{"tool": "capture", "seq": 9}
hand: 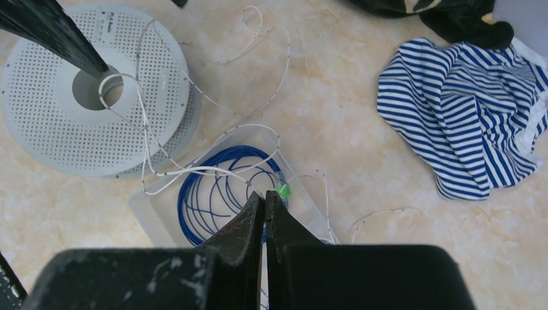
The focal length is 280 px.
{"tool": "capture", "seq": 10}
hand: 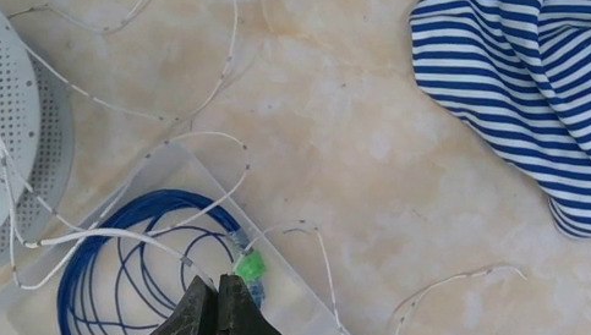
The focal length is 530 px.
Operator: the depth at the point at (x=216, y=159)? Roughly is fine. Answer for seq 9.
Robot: about 14 inches
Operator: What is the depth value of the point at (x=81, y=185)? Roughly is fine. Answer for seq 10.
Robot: about 14 inches
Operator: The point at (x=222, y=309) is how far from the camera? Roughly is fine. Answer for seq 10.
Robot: about 4 inches
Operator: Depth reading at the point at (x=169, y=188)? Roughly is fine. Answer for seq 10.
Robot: about 14 inches
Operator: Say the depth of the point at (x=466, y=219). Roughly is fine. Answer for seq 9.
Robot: about 15 inches
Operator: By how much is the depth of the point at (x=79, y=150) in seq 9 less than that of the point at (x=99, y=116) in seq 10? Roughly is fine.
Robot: 3 inches
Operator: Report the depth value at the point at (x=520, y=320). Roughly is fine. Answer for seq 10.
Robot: about 15 inches
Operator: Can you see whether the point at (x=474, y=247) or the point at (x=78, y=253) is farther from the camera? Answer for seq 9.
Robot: the point at (x=474, y=247)
